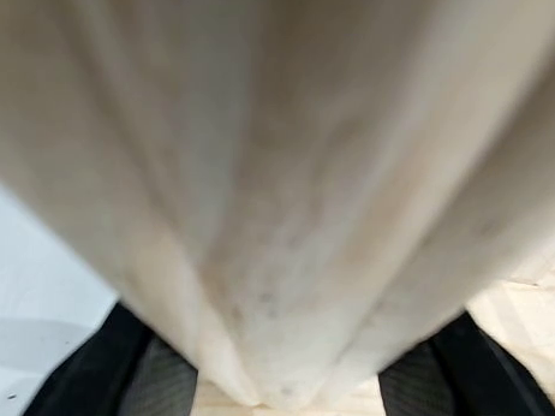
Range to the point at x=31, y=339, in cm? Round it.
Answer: 15 cm
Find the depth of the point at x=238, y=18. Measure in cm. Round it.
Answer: 5 cm
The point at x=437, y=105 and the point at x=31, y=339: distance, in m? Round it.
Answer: 0.18 m
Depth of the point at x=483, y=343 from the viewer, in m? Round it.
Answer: 0.06 m
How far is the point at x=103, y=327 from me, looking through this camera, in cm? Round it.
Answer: 6 cm
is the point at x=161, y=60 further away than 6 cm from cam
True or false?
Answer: false
